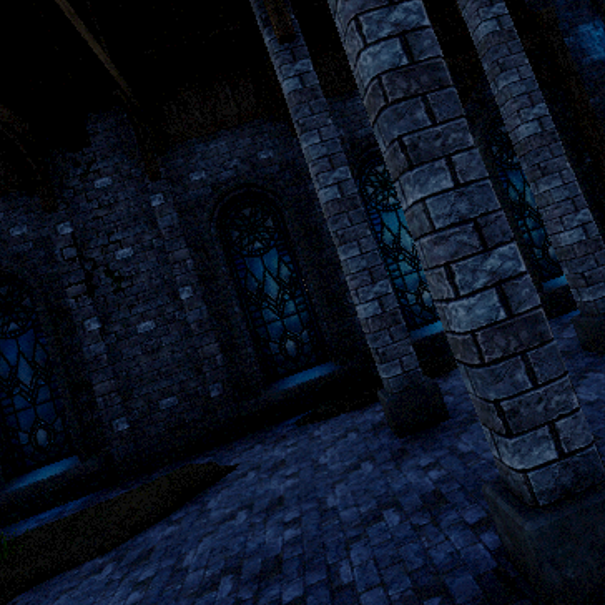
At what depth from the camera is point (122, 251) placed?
10.7 m

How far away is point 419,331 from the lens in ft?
35.9

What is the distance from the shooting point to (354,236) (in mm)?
7049

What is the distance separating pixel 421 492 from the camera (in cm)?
520

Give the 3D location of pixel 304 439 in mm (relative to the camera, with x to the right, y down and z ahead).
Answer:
(66, 2060, 8735)

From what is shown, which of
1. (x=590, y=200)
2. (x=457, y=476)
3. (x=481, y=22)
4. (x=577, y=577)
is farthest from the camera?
(x=590, y=200)

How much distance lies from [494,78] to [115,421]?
8.94 meters

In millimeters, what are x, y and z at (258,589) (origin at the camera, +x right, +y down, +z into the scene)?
(-329, 2218, 4649)

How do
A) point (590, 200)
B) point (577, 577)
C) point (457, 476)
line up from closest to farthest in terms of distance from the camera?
point (577, 577) < point (457, 476) < point (590, 200)

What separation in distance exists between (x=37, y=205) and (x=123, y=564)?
23.5ft

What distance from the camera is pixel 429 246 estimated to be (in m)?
3.15

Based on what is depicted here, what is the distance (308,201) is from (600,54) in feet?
24.5

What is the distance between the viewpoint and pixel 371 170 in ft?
36.7

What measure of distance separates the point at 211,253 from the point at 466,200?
25.8ft

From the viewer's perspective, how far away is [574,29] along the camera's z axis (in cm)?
1088

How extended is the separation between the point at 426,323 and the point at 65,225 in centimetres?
750

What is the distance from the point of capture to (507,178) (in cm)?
1124

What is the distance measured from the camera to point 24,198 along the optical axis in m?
10.6

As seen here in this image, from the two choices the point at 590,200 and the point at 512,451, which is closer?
the point at 512,451

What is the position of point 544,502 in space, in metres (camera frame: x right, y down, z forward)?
(1.35, 1.08, 3.06)

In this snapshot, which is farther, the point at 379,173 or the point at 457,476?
the point at 379,173

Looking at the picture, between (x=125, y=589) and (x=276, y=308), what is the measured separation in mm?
6150

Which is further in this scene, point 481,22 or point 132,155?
point 132,155
